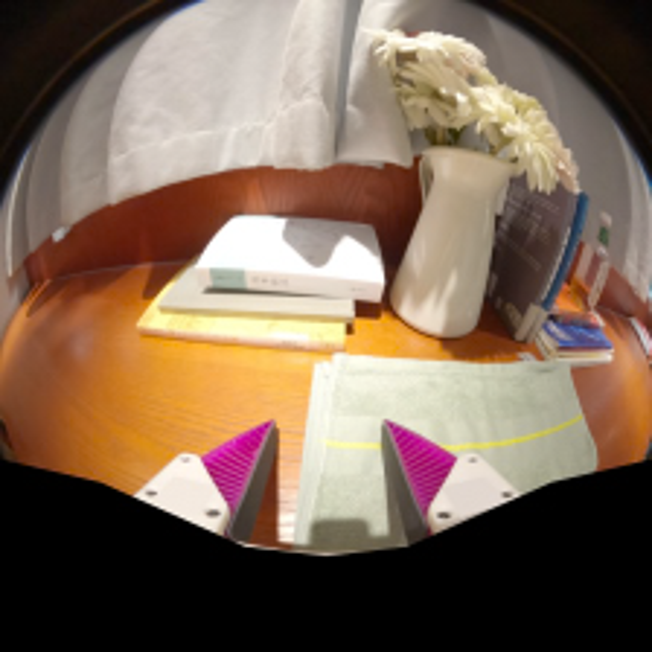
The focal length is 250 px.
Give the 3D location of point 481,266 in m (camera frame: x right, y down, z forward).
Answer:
(0.175, -0.067, 0.244)

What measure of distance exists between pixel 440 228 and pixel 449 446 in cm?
21.3

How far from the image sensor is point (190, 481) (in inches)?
2.96

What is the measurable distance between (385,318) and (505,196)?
27.2 centimetres

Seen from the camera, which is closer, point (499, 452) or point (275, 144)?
point (499, 452)

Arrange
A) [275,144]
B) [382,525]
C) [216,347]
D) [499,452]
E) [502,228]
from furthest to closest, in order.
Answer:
[502,228]
[216,347]
[275,144]
[499,452]
[382,525]

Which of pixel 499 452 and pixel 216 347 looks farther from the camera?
pixel 216 347

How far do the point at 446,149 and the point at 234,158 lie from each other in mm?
278

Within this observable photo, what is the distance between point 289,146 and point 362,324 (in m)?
0.215

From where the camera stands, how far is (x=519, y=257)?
0.274m

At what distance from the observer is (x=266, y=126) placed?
0.271 meters

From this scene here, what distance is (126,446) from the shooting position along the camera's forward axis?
0.542 ft

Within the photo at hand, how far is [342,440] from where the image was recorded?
0.192 m

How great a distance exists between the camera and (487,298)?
0.363 meters

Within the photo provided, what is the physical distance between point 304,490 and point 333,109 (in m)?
0.323

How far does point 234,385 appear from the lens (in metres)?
0.236

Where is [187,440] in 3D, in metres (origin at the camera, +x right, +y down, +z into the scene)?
(-0.124, 0.103, 0.185)

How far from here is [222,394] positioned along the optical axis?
0.744ft

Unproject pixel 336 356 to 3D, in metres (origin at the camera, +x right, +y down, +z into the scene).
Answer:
(0.010, 0.032, 0.259)

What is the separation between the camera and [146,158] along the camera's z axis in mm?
189

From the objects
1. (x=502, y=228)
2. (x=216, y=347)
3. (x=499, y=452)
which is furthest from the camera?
(x=502, y=228)

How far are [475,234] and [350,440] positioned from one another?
236mm

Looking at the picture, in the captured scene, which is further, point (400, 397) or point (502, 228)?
point (502, 228)
